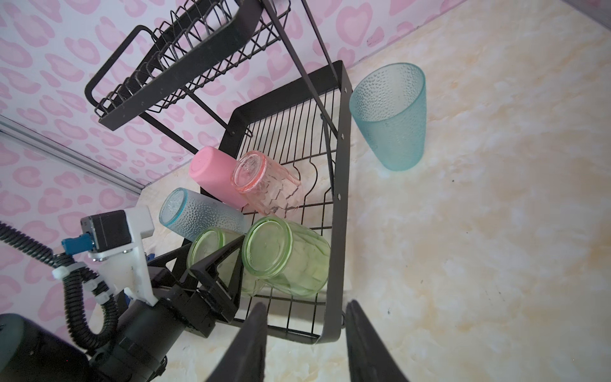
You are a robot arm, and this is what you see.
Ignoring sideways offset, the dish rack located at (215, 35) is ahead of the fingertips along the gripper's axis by 14.3 centimeters.
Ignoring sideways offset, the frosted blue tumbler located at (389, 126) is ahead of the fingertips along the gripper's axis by 16.5 centimeters.
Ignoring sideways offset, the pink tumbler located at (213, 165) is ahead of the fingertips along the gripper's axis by 26.8 centimeters.
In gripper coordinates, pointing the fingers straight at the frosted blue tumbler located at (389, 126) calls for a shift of 9.2 centimeters right and 4.5 centimeters up.
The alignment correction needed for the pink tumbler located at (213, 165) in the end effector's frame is 14.3 centimeters left and 3.1 centimeters down.
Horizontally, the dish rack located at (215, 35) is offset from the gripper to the left.
